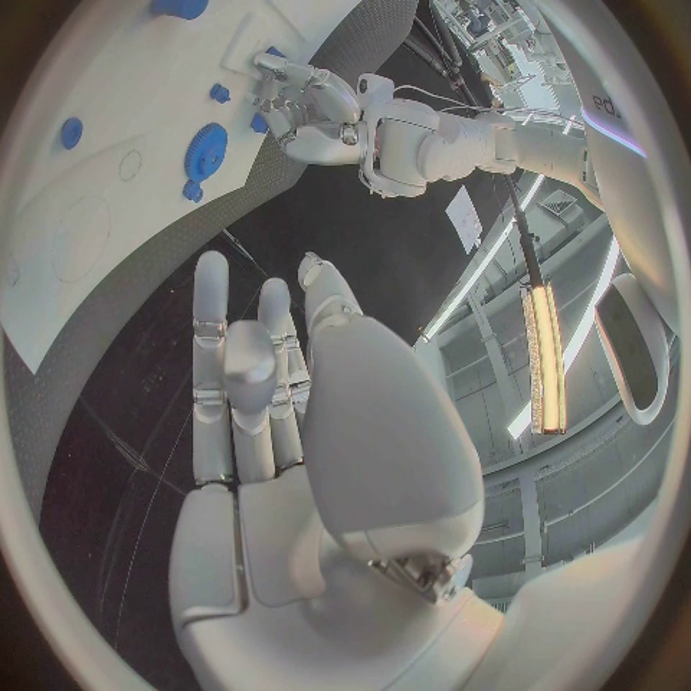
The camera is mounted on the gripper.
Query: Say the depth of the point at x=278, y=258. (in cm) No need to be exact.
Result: 104 cm
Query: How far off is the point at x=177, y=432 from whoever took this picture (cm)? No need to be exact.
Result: 53 cm
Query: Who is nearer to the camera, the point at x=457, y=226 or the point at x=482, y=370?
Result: the point at x=457, y=226
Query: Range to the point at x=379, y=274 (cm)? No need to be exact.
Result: 114 cm
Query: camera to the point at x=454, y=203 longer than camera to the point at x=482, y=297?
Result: no
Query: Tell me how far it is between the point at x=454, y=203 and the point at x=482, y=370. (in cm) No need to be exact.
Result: 225 cm
